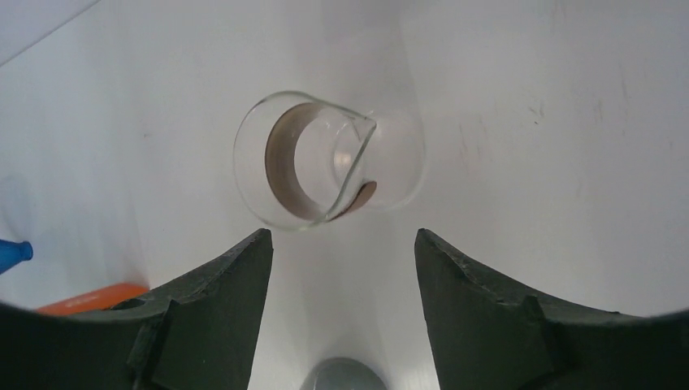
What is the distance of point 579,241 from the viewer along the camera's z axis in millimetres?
245

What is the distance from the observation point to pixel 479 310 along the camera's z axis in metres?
0.079

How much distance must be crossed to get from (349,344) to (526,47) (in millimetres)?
288

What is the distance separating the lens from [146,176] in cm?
42.4

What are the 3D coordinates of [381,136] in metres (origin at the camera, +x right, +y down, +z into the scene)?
(0.029, -0.050, 0.298)

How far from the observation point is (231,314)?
0.094 meters

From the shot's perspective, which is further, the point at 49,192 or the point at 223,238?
the point at 49,192

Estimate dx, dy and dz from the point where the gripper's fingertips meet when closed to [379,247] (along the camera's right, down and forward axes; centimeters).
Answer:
(2.9, 2.9, 15.8)

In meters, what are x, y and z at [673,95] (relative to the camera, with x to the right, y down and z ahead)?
(0.205, -0.063, 0.218)

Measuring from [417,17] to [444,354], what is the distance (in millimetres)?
258

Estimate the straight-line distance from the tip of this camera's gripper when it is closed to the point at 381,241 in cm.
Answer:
16.2

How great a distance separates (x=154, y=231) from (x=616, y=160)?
1.520ft

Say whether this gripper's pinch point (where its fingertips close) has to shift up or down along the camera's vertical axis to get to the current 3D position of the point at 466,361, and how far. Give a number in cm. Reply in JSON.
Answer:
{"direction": "down", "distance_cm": 2.5}

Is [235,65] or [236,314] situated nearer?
[236,314]

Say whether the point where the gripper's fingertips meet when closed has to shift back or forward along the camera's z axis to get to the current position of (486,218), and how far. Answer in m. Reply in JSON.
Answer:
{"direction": "forward", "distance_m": 0.120}

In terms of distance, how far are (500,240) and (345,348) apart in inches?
6.85

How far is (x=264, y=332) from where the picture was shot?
0.369 metres

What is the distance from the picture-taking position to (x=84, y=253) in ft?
1.608

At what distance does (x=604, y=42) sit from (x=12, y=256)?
0.755 metres

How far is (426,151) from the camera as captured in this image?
0.933 feet

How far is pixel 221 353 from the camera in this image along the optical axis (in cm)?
8.7

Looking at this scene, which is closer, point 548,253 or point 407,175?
point 548,253

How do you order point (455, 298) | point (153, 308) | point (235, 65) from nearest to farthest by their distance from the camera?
point (153, 308), point (455, 298), point (235, 65)

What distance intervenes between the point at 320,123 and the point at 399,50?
0.303 feet

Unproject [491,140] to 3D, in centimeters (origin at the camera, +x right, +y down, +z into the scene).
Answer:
(10.9, -4.2, 26.4)

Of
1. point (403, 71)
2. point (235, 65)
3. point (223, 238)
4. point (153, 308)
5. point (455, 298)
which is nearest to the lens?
point (153, 308)

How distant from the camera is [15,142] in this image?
0.539m
